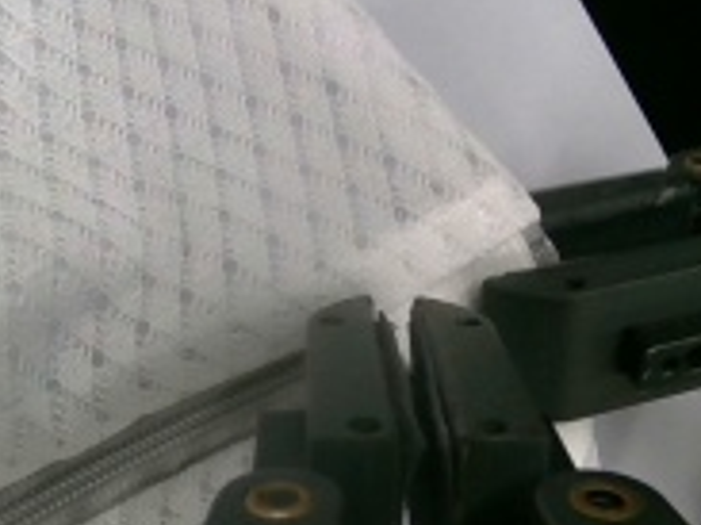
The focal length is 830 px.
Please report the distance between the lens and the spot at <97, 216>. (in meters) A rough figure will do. Somewhere near 0.14 m.
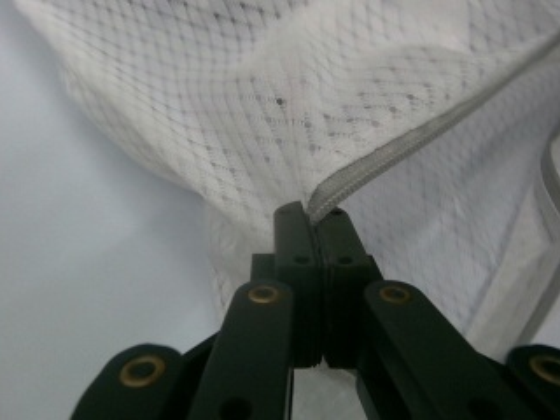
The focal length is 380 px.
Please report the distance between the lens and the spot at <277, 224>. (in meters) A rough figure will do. Somewhere near 0.10 m.
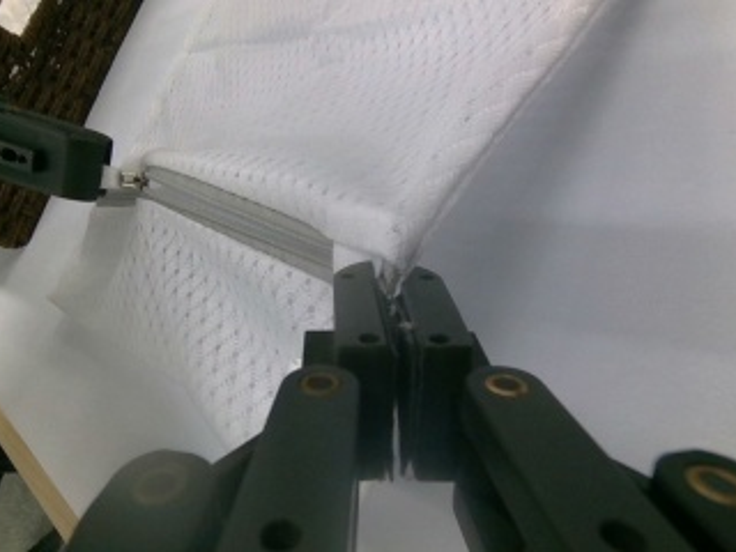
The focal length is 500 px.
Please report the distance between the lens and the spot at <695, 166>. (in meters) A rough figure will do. Somewhere near 0.13 m.
